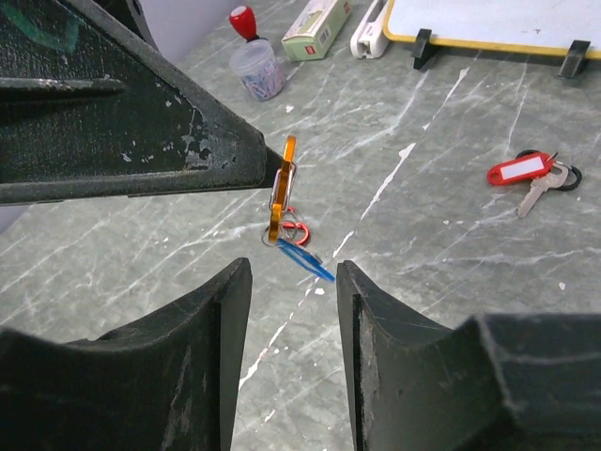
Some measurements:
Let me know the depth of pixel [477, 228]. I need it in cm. 29.6 centimetres
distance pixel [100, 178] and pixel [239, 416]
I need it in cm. 25.5 centimetres
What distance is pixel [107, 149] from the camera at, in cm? 8.3 centimetres
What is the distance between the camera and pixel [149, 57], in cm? 8.1 centimetres
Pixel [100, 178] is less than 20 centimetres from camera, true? Yes
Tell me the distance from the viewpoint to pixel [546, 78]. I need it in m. 0.354 metres
